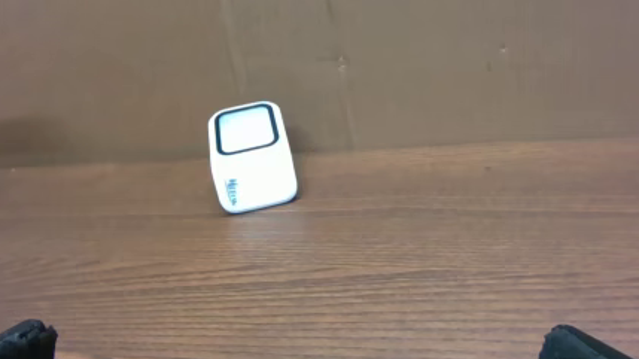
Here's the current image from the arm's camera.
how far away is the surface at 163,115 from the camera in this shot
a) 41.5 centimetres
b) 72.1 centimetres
b)

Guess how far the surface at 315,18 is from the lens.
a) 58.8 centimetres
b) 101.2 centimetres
a)

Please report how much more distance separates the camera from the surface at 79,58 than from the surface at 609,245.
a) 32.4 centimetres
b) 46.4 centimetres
a)

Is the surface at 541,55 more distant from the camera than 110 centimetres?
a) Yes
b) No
b)

